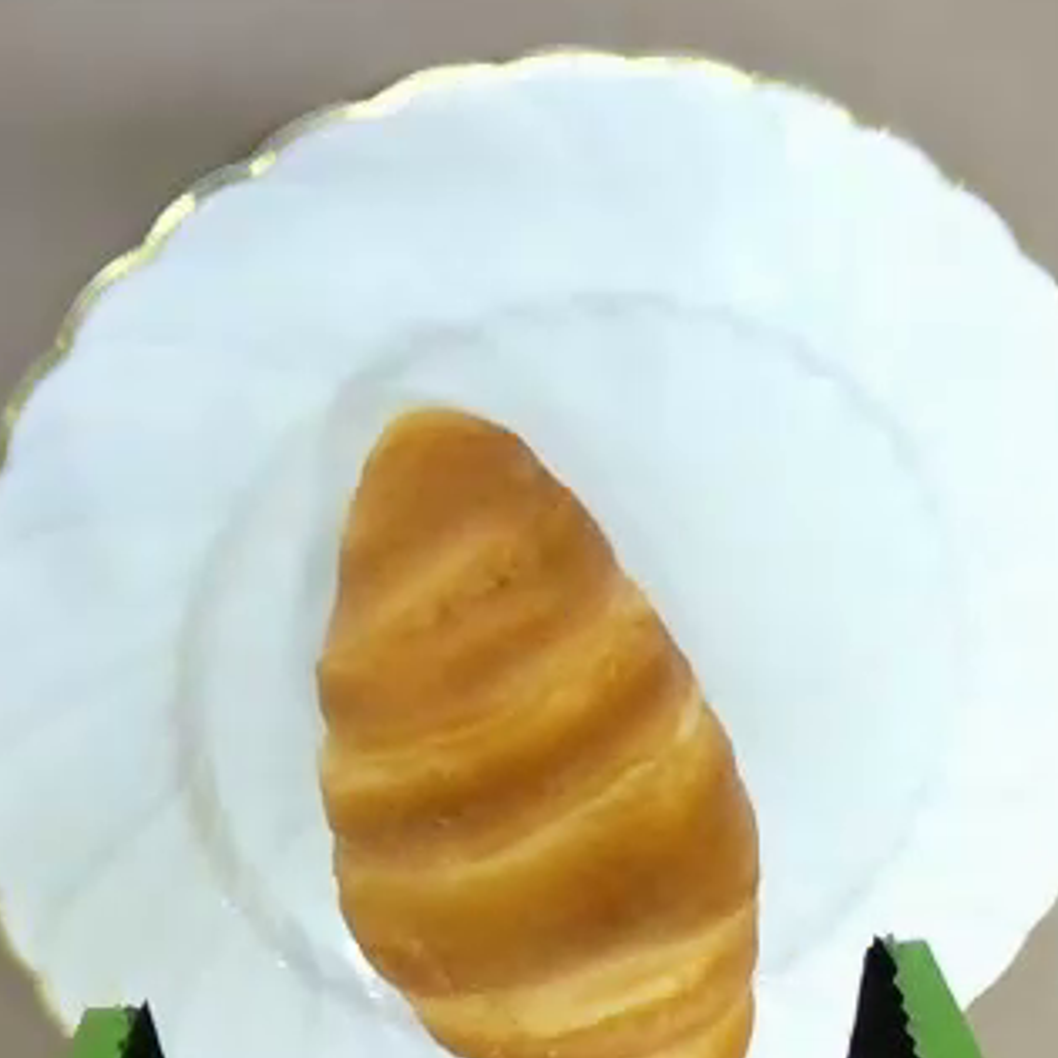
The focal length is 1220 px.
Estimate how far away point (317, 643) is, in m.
0.20
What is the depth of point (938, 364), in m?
0.19
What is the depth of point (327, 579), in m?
0.20
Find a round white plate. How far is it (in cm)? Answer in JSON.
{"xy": [780, 347], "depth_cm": 19.0}
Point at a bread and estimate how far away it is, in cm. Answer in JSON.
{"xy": [549, 858], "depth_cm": 17.5}
